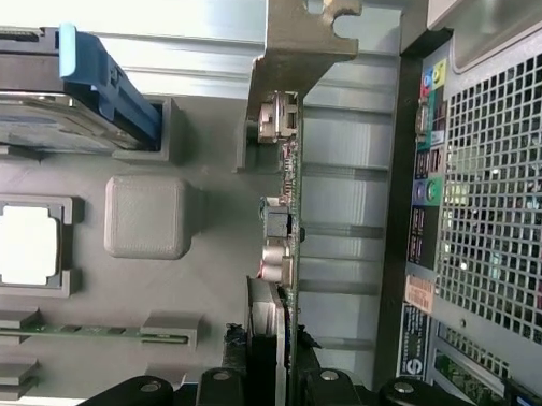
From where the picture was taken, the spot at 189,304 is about 28.3 centimeters away.
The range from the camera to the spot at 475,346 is 19.6 centimeters.
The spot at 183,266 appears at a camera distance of 28.2 centimeters.
